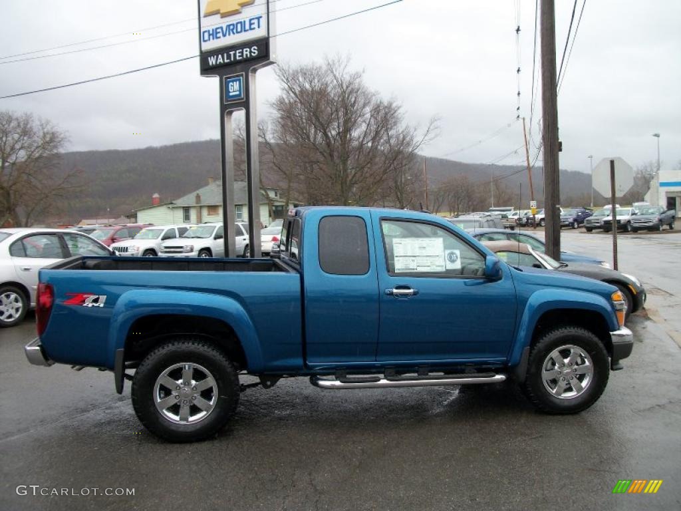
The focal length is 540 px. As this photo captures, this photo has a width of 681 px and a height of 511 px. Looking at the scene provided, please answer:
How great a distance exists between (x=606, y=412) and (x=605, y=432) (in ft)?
1.81

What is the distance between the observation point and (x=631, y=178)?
1111 centimetres

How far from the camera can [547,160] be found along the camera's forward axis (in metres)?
10.8

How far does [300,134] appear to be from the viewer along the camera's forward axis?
35.6 meters

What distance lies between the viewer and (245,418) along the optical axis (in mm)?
4891

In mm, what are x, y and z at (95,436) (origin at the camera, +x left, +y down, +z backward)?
(2018, 1493, -4457)

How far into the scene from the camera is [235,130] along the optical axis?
4622 cm

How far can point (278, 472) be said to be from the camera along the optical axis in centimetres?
382

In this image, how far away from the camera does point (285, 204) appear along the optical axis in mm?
48906

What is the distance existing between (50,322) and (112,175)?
72351 mm

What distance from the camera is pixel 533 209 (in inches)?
429

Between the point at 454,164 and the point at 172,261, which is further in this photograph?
the point at 454,164

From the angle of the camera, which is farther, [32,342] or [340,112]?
[340,112]

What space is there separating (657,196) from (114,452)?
65.1 m

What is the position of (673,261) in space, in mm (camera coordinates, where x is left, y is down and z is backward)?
(-11812, 201, -19203)

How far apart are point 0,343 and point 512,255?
306 inches

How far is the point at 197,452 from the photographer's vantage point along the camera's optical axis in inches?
163

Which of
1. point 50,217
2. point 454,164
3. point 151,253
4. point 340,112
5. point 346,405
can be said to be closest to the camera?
point 346,405

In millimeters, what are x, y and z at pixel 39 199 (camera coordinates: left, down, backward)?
(28518, -5262, -51281)

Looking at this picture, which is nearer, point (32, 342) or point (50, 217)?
point (32, 342)

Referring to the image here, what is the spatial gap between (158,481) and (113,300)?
1383mm

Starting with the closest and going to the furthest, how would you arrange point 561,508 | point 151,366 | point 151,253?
1. point 561,508
2. point 151,366
3. point 151,253

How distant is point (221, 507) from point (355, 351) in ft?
5.32
